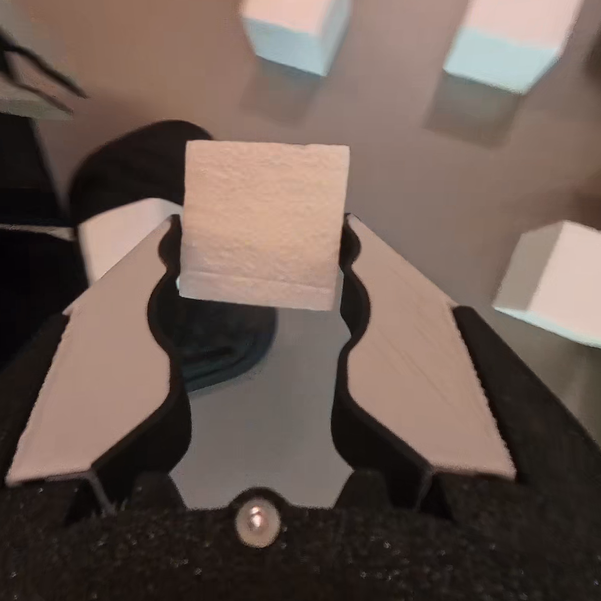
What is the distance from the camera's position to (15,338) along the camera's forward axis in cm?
26.9

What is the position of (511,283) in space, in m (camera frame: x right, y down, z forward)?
(0.119, -0.013, 0.251)

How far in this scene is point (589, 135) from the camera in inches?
10.00

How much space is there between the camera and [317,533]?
0.054 m

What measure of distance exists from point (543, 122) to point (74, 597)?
30.6cm

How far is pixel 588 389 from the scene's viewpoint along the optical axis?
26.6 centimetres

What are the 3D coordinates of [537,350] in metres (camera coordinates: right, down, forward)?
(0.140, 0.026, 0.267)

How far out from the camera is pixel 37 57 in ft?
0.594

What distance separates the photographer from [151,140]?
262 mm

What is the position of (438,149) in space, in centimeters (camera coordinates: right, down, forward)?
(8.6, -10.0, 26.3)

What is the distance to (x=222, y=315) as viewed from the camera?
0.265 meters

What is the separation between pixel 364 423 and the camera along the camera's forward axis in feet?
0.239

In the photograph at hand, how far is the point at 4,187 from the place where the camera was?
0.263m
